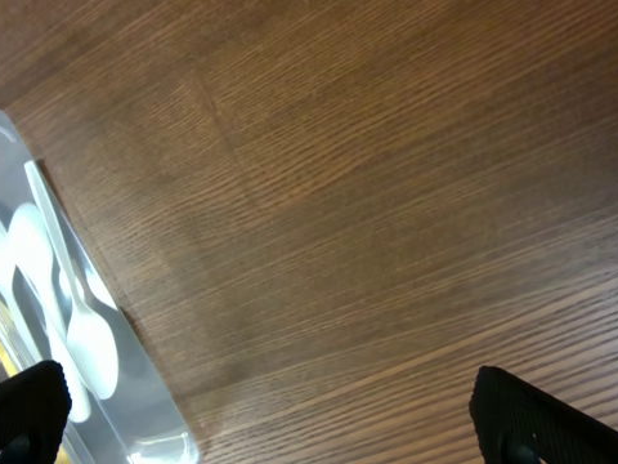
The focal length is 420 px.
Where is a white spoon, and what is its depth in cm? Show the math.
Pixel: (31, 249)
Edges: (16, 208), (88, 415)
Size in pixels = √((88 − 16)² + (415 − 208)²) = 219 px
Real size ≈ 15.7 cm
Depth = focal length × real size / size in pixels = 420 × 15.7 / 219 = 30.1 cm
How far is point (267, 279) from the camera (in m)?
0.266
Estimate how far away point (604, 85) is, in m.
0.216
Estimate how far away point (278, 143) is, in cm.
25.3
